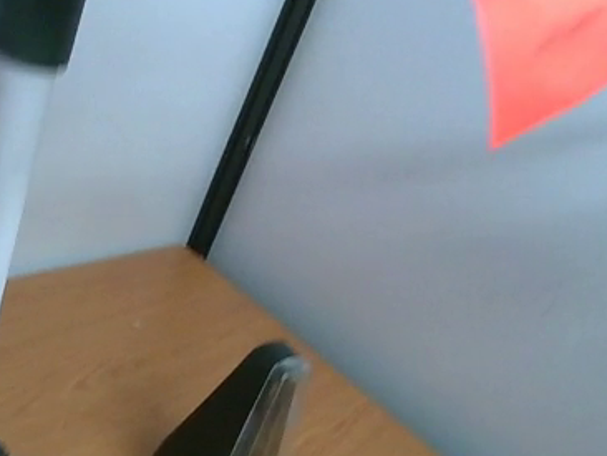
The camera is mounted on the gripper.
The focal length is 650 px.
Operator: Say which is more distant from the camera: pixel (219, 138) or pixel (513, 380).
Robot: I'd go with pixel (219, 138).
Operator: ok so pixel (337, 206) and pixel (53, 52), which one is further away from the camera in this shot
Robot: Pixel (337, 206) sits farther back.
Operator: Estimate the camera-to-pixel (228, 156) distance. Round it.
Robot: I'd estimate 99 cm.
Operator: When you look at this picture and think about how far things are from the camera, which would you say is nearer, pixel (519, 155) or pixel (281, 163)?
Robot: Closer: pixel (519, 155)
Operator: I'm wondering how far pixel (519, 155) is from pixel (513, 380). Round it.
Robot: approx 27 cm
